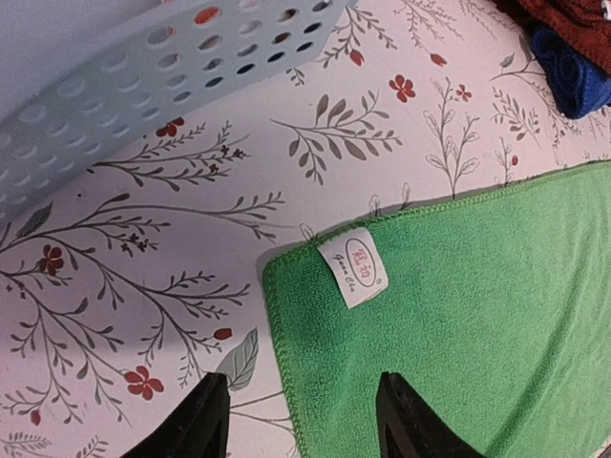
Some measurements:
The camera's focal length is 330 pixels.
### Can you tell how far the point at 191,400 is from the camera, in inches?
2.9 inches

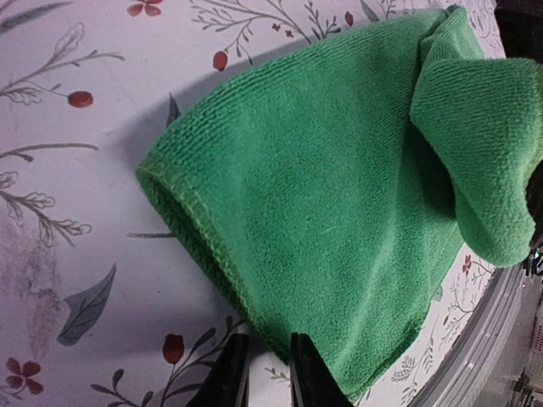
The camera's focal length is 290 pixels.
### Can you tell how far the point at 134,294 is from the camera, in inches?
3.1 inches

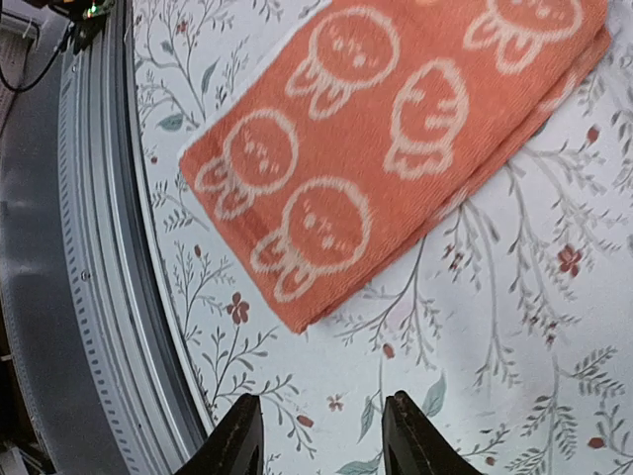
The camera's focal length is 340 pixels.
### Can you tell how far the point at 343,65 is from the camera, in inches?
6.3 inches

